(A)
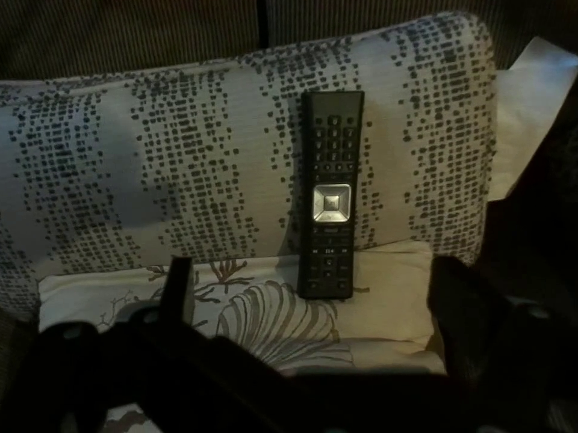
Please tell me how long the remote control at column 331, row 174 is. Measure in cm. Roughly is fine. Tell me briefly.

It comes to about 19 centimetres.

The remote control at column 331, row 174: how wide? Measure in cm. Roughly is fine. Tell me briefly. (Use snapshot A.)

That'd be about 5 centimetres.

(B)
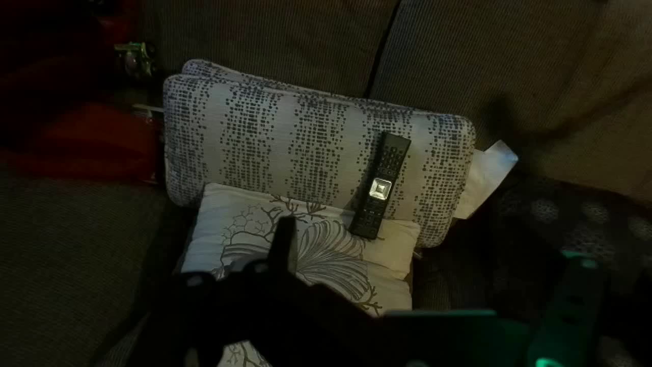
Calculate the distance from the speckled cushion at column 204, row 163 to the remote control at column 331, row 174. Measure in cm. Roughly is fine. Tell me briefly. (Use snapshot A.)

Estimated: 11 centimetres.

